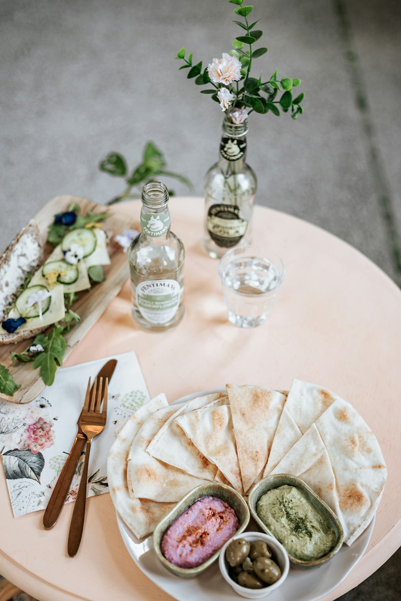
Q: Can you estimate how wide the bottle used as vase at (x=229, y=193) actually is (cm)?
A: 6 centimetres
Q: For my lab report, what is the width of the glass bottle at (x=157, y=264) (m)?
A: 0.06 metres
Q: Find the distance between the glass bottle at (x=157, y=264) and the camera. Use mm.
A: 812 millimetres
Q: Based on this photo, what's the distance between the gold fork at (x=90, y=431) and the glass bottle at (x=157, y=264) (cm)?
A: 18 centimetres
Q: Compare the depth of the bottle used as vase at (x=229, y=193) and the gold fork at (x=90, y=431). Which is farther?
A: The bottle used as vase
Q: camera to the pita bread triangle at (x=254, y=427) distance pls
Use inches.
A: 28 inches
